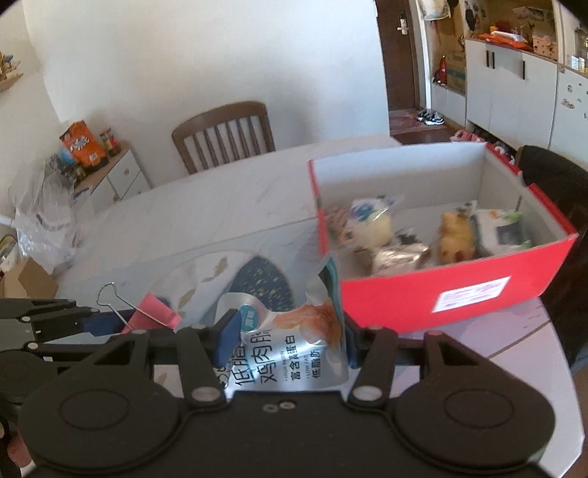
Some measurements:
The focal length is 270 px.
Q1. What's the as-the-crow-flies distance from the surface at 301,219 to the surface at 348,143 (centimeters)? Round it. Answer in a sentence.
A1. From the surface at 301,219 to the surface at 348,143 it is 29 cm.

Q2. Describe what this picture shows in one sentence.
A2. A black gripper holds a shiny packet with Chinese writing over a table, where an open red and white box contains several more packets, with a wooden chair and cabinets in the background.

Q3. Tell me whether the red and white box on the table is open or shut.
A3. The red and white box is open.

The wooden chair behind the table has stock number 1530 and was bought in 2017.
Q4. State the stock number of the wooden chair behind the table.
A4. The wooden chair's stock number is 1530.

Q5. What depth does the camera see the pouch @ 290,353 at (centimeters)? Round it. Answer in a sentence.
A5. The pouch @ 290,353 is at a depth of 13 cm.

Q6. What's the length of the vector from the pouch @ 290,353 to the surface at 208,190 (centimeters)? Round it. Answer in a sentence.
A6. A straight line from the pouch @ 290,353 to the surface at 208,190 would be 53 cm long.

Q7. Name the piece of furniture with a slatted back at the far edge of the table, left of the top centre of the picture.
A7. A wooden chair

